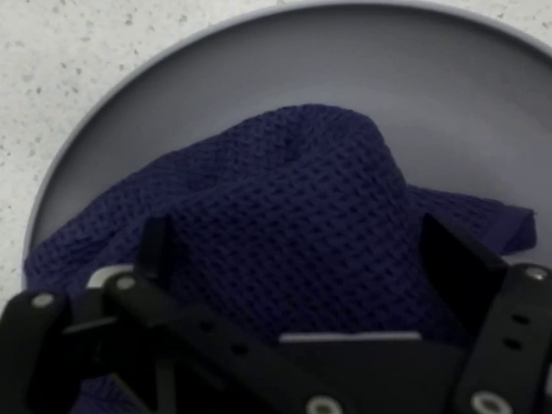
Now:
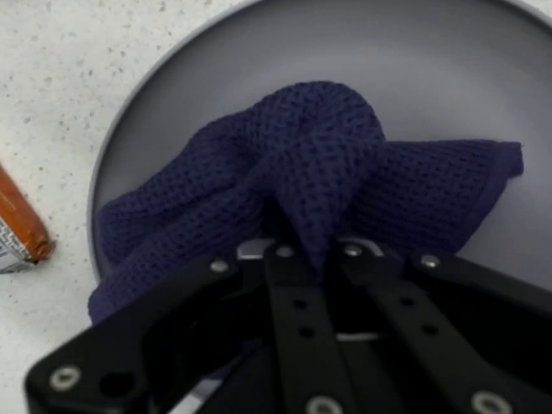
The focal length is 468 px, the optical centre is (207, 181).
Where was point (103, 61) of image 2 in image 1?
[55, 79]
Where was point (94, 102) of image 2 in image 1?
[41, 125]
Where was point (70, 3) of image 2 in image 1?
[18, 6]
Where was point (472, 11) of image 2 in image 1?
[491, 55]
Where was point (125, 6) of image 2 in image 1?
[84, 15]
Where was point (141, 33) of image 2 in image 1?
[102, 49]
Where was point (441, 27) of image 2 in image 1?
[453, 70]
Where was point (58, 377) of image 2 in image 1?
on the gripper
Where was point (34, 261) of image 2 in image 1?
out of view
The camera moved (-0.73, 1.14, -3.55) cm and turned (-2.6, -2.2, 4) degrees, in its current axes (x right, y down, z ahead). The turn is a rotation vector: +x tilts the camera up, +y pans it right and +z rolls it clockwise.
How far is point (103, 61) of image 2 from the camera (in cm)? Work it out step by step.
Match in image 1: (55, 79)
Lens distortion: small
Corrected for the turn = (55, 79) rotated by (2.6, 2.2, -4) degrees = (66, 68)
Disparity in x = 66 - 103 = -37 px
Pixels from centre = 66 - 207 = -141 px
Depth = (focal length * move right - pixels from centre * move ahead) / disparity = (468 * (-0.73) - (-141) * (-3.55)) / (-37) = (-341.64 - 500.55) / (-37) = -842.19 / (-37) = 22.8 cm
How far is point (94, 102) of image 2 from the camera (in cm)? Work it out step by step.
Match in image 1: (41, 125)
Lens distortion: small
Corrected for the turn = (41, 125) rotated by (2.6, 2.2, -4) degrees = (56, 115)
Disparity in x = 56 - 94 = -38 px
Pixels from centre = 56 - 207 = -151 px
Depth = (focal length * move right - pixels from centre * move ahead) / disparity = (468 * (-0.73) - (-151) * (-3.55)) / (-38) = (-341.64 - 536.05) / (-38) = -877.69 / (-38) = 23.1 cm
